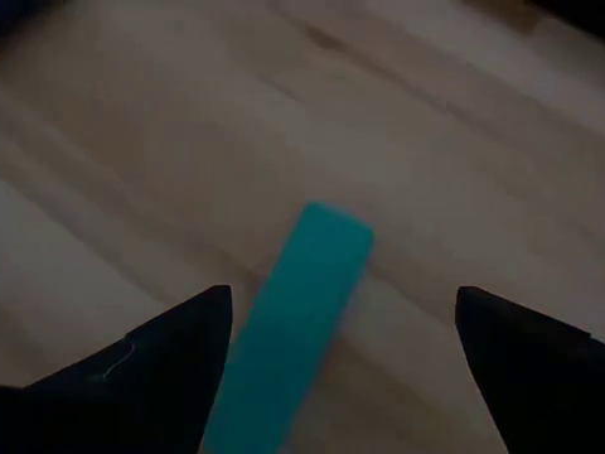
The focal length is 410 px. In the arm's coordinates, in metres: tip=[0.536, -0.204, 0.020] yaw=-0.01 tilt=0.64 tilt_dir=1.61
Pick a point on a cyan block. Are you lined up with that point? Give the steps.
Cyan block: pixel (286, 332)
Going straight down, the gripper lands at: (344, 305)
Error right in the image ≈ -0.018 m
Error up in the image ≈ -0.008 m
Image right, in the arm's axes = (cos(yaw), sin(yaw)) = (cos(-0.01), sin(-0.01)) = (1.000, -0.010)
Image up, in the arm's axes = (-sin(yaw), cos(yaw)) = (0.010, 1.000)
Move = error right × image right + error up × image up = -0.018 × (1.000, -0.010) + (-0.008) × (0.010, 1.000) = (-0.018, -0.008) m
New position = tip + move = (0.536, -0.204) + (-0.018, -0.008) = (0.518, -0.212) m
Distance to move = √((-0.018)² + (-0.008)²) = 0.01970 m
Lined up (within 0.02 m)? 0.01970 < 0.02, so yes
